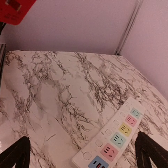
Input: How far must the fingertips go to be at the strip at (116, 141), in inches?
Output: Approx. 7.8in
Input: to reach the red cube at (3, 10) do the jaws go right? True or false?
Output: False
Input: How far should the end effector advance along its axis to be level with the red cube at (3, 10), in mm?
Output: Approx. 28mm
